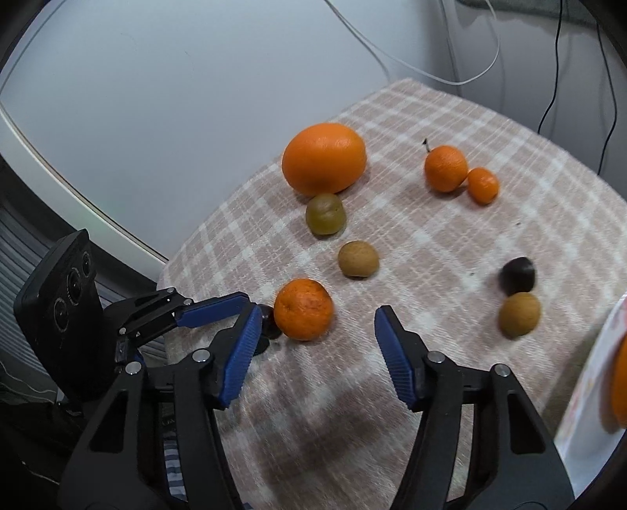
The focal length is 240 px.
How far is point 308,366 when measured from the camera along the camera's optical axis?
14.5 centimetres

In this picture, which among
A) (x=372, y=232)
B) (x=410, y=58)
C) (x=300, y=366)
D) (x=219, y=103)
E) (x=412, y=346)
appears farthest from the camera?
(x=410, y=58)

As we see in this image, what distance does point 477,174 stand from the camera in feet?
0.468

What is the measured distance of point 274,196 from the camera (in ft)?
0.813

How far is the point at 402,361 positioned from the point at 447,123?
0.242 metres

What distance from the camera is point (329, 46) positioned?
0.751ft

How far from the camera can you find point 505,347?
9.9cm

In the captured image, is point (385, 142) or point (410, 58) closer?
point (385, 142)

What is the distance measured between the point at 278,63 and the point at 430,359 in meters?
0.308

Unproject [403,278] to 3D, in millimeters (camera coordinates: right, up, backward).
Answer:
(58, -20, -152)

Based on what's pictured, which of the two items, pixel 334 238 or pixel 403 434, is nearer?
pixel 403 434

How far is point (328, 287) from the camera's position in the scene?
169mm

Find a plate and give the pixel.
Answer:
(588, 377)

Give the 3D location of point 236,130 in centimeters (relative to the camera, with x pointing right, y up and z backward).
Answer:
(-9.5, 14.0, -25.4)

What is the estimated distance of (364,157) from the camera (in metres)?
0.195

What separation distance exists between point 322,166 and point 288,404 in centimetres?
17.6

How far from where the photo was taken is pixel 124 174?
20.9 centimetres

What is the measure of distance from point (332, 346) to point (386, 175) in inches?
5.92
